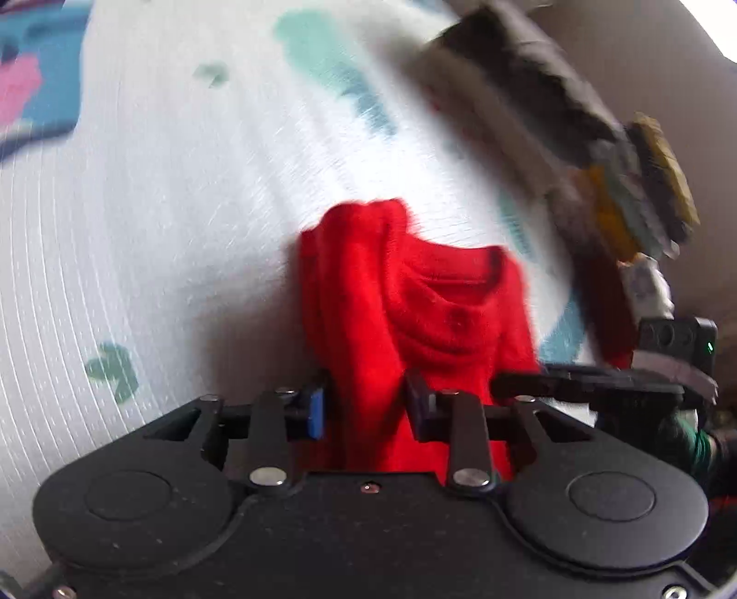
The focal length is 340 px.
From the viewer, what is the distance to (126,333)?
0.134 m

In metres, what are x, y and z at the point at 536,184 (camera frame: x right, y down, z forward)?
(0.254, -0.173, 0.460)

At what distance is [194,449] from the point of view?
0.207 ft

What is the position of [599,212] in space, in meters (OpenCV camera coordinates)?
(0.385, -0.143, 0.468)

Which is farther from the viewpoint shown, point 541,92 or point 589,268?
point 589,268

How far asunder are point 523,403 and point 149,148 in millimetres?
204

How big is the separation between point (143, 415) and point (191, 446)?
0.309ft

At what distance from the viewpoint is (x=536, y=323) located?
34.5cm

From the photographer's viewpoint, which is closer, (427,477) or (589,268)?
(427,477)

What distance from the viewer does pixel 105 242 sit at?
5.35 inches

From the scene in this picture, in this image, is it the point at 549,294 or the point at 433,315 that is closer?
the point at 433,315

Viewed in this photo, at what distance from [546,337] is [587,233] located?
29.0cm

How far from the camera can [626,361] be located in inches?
18.78

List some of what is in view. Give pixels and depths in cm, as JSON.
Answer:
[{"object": "red knit sweater", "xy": [415, 300], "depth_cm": 15.8}, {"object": "patterned play mat", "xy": [161, 208], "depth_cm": 15.3}]

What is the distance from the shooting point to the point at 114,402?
0.120m

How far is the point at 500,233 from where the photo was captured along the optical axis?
351mm

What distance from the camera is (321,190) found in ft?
0.685

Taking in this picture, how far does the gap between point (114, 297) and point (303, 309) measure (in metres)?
0.101
